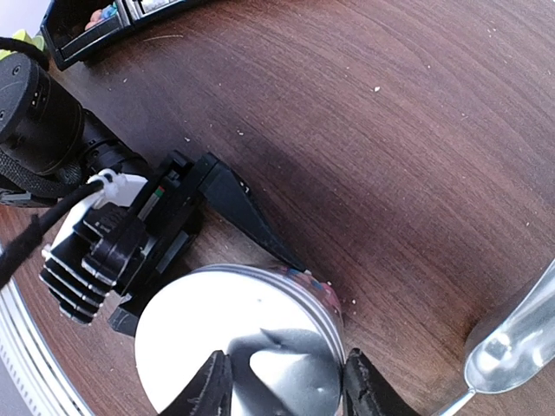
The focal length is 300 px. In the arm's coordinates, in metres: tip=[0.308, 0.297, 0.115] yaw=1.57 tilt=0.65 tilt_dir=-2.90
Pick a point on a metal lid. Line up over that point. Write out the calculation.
Metal lid: pixel (231, 312)
Where the gripper would land: (287, 362)
Offset right in the picture ~ -0.019 m
Offset up in the picture ~ 0.018 m
Picture right, in the arm's axes = (cos(yaw), sin(yaw)) = (cos(1.57), sin(1.57)) = (0.001, 1.000)
Picture up, in the arm's axes = (-sin(yaw), cos(yaw)) = (-1.000, 0.001)
Move = offset right * picture right + offset up * picture up = -0.019 * (0.001, 1.000) + 0.018 * (-1.000, 0.001) = (-0.018, -0.019) m
Goal = tip + move = (0.308, 0.297) + (-0.018, -0.019) = (0.290, 0.278) m
Distance to move = sqrt((-0.018)**2 + (-0.019)**2) = 0.026 m
Lined up to begin with (within 0.02 m)? 0.026 >= 0.02, so no
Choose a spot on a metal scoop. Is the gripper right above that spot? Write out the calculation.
Metal scoop: pixel (512, 344)
Where the gripper would land: (287, 362)
Offset right in the picture ~ 0.140 m
Offset up in the picture ~ -0.030 m, after correcting for the viewing angle (in raw pixels, the point is above the landing spot)
Picture right, in the arm's axes = (cos(yaw), sin(yaw)) = (cos(1.57), sin(1.57)) = (0.001, 1.000)
Picture up, in the arm's axes = (-sin(yaw), cos(yaw)) = (-1.000, 0.001)
Move = offset right * picture right + offset up * picture up = 0.140 * (0.001, 1.000) + (-0.030) * (-1.000, 0.001) = (0.030, 0.140) m
Goal = tip + move = (0.308, 0.297) + (0.030, 0.140) = (0.338, 0.437) m
Distance to move = sqrt(0.030**2 + 0.140**2) = 0.143 m
Lined up (within 0.02 m)? 0.143 >= 0.02, so no
